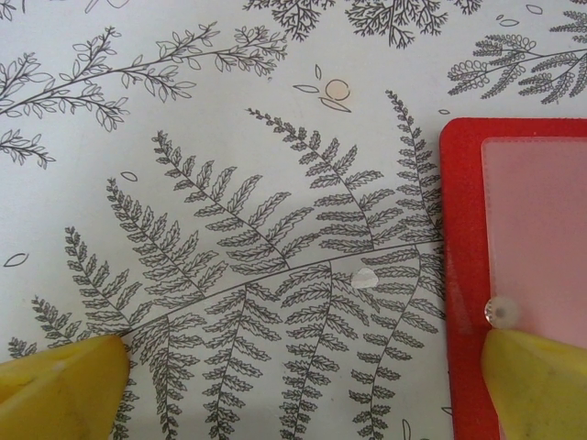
The spot at x=479, y=97 sits 11.1 centimeters from the camera.
Seen from the camera, the spot at x=451, y=31 lies at a depth of 11.5 centimeters.
Weighing the spot at x=51, y=368 against the spot at x=349, y=377 for camera distance, the nearer is the spot at x=51, y=368.
The spot at x=43, y=164 has a depth from the camera of 10.6 centimeters.
